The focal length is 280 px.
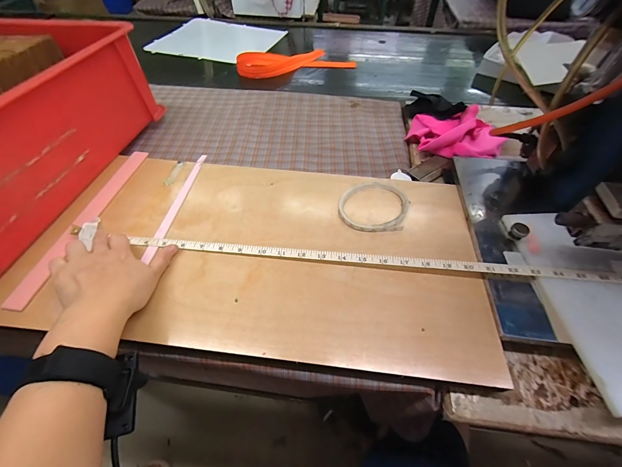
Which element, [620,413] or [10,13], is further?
[10,13]

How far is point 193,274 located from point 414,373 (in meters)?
0.270

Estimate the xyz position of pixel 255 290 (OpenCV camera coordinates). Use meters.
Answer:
(-0.066, 0.067, 0.333)

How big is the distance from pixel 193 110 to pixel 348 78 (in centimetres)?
45.0

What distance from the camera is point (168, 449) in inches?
33.55

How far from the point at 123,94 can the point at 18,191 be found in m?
0.227

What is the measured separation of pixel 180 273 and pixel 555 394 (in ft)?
1.418

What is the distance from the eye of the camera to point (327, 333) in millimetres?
304

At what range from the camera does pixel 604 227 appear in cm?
27.9

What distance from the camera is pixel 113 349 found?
24.1 cm

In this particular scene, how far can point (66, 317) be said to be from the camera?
23.6 centimetres

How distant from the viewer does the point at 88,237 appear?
371mm

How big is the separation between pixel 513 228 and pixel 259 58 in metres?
0.781

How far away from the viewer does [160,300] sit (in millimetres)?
324

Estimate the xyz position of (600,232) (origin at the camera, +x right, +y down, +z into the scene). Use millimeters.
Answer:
(291, -1, 285)

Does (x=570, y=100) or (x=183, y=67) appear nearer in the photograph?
(x=570, y=100)

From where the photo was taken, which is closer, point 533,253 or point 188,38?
point 533,253

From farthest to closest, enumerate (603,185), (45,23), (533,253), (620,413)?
(45,23) > (533,253) > (603,185) > (620,413)

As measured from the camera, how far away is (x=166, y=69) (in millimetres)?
891

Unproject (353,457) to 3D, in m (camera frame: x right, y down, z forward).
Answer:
(0.122, 0.651, 0.824)

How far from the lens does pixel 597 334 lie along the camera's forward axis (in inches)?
11.52

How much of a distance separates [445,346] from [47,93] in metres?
0.573

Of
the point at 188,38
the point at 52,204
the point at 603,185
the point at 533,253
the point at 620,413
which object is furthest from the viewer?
the point at 188,38
